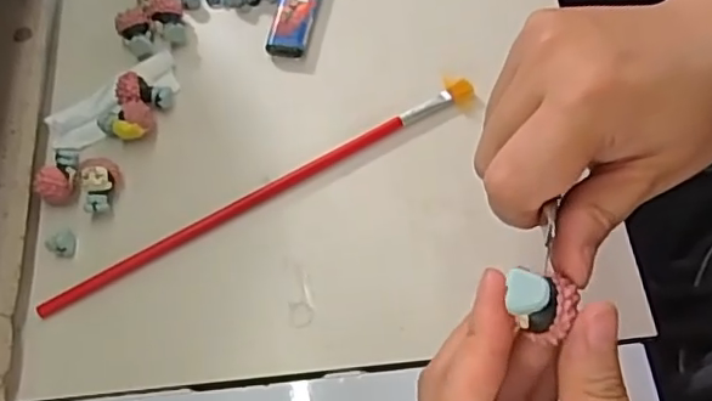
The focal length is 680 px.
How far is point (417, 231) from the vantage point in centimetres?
34.1

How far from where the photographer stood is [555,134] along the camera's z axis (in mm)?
192

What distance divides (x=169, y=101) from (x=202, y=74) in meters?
0.026

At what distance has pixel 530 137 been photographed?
0.196 meters

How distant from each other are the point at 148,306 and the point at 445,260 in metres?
0.145

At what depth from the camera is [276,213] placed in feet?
1.145

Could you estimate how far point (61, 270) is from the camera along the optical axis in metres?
0.344

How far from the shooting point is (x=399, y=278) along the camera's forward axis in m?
0.329

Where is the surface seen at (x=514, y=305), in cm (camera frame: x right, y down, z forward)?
(4.2, 2.8, 18.1)

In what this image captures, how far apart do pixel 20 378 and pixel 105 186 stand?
100 millimetres

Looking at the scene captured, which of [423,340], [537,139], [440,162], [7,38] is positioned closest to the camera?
[537,139]

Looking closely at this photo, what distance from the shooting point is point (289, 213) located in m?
0.349

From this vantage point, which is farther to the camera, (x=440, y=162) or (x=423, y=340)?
(x=440, y=162)

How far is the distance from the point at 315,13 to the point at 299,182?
0.111 metres

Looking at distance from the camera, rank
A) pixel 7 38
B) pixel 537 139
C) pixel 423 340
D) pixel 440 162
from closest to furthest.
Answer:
pixel 537 139, pixel 423 340, pixel 440 162, pixel 7 38

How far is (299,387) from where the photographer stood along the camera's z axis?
12.19 inches

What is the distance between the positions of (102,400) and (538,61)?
9.55 inches

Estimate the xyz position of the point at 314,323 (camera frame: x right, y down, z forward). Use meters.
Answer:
(-0.020, 0.059, 0.323)

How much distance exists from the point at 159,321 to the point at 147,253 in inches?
1.42

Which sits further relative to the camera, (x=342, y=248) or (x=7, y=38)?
(x=7, y=38)

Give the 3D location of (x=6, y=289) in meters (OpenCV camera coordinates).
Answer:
(-0.168, 0.043, 0.327)

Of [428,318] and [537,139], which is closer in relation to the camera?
[537,139]

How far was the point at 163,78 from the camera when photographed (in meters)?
0.389
